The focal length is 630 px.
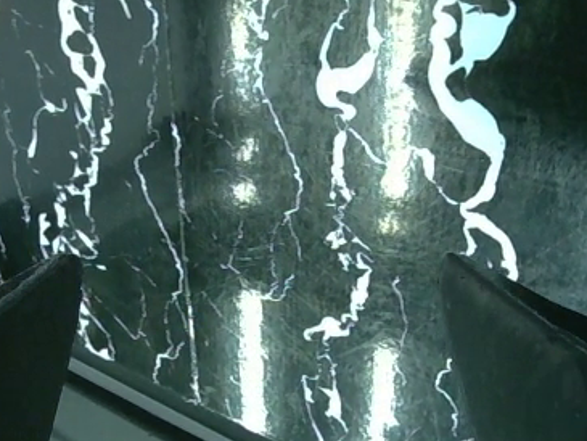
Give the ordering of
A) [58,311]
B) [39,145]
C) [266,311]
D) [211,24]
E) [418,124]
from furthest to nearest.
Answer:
[39,145] → [266,311] → [211,24] → [418,124] → [58,311]

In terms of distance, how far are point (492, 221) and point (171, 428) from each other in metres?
0.232

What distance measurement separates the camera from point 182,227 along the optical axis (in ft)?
0.922

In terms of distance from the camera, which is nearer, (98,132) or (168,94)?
(168,94)

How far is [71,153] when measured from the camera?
30.3cm

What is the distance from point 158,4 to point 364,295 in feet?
0.448

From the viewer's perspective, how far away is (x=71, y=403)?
0.400 metres

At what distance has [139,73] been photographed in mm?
257

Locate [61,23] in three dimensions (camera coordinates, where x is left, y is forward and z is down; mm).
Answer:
(103, 269, -87)

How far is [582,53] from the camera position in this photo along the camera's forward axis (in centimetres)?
16.9

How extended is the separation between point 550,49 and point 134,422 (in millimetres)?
305

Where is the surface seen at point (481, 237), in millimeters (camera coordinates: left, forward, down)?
(-61, 206, 5)

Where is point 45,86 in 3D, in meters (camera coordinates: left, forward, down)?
(0.119, 0.293, -0.064)

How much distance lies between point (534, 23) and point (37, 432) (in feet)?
0.518

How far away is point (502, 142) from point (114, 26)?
0.161 meters

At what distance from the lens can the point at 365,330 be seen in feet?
0.816

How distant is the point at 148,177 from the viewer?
0.280 meters

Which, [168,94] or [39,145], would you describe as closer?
[168,94]

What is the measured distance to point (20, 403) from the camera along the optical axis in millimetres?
112

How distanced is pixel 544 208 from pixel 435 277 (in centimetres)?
4.6

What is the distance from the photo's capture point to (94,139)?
0.950ft

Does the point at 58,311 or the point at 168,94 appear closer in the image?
the point at 58,311

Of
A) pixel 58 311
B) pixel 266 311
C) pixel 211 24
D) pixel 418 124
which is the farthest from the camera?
pixel 266 311
